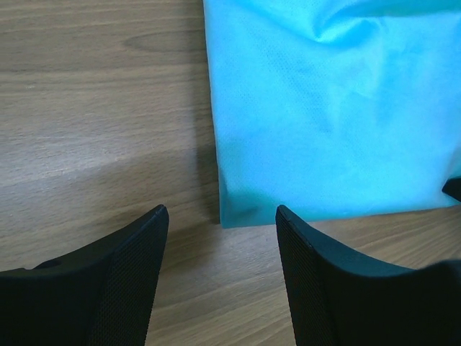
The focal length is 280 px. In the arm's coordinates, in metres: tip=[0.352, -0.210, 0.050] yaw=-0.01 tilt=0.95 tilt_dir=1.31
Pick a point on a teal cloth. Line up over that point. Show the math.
Teal cloth: pixel (336, 93)
Spot straight below the gripper: (205, 207)
Offset right in the picture ≈ 0.084 m
Offset up in the picture ≈ 0.075 m
Picture right, in the arm's axes = (cos(yaw), sin(yaw)) = (cos(-0.01), sin(-0.01)) = (1.000, -0.010)
Picture up, in the arm's axes = (-sin(yaw), cos(yaw)) = (0.010, 1.000)
Move = offset right × picture right + offset up × picture up = 0.084 × (1.000, -0.010) + 0.075 × (0.010, 1.000) = (0.085, 0.074) m
Goal = tip + move = (0.352, -0.210) + (0.085, 0.074) = (0.437, -0.136) m
Distance to move = √(0.085² + 0.074²) = 0.113 m
Lined up before the move (within 0.02 m)? 0.113 ≥ 0.02, so no
